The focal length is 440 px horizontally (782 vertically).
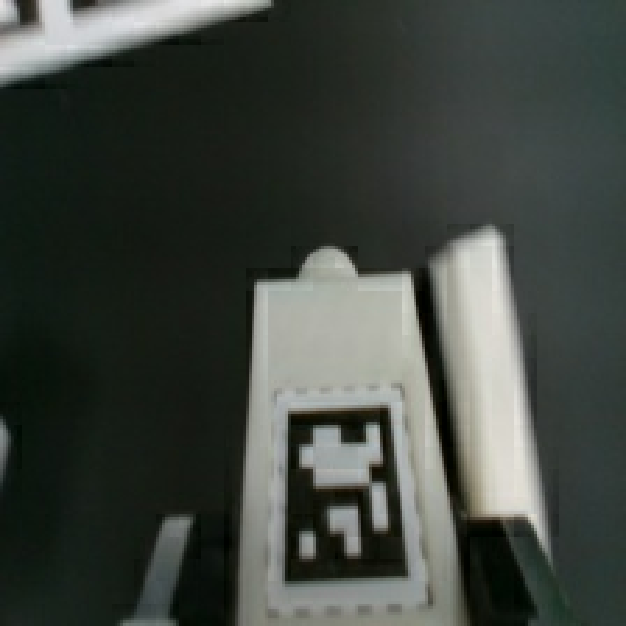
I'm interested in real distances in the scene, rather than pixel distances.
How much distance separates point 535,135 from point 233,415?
7.06 inches

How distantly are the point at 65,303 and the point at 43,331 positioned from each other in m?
0.013

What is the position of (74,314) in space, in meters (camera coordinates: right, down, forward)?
(-0.117, 0.002, 0.214)

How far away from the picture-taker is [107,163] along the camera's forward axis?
219mm

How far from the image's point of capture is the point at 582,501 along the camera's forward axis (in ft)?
0.751

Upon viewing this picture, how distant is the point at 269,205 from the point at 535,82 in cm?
14.8

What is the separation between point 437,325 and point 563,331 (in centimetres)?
7.0

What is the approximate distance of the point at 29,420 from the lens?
209mm

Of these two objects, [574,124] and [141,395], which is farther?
[574,124]

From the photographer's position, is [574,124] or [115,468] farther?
[574,124]

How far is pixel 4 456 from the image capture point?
8.17 inches

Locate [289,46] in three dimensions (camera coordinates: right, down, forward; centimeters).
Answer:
(-1.5, -7.7, 23.0)

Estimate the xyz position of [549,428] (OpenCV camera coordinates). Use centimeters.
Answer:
(12.0, 3.5, 22.9)

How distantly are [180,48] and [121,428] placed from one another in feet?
0.362

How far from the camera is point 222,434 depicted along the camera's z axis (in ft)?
0.708

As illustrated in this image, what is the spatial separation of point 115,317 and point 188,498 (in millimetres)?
61

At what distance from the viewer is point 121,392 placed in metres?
0.213

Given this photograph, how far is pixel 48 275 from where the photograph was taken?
0.214 m

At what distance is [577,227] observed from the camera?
0.777 ft

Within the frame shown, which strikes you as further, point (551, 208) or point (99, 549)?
point (551, 208)

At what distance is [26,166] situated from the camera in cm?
21.6
